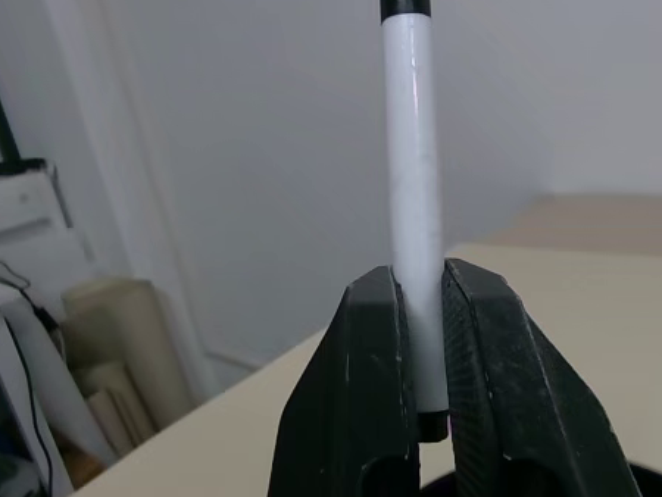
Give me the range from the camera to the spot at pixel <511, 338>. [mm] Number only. 70
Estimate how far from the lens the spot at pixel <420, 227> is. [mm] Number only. 93
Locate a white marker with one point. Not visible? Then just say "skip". <411, 199>
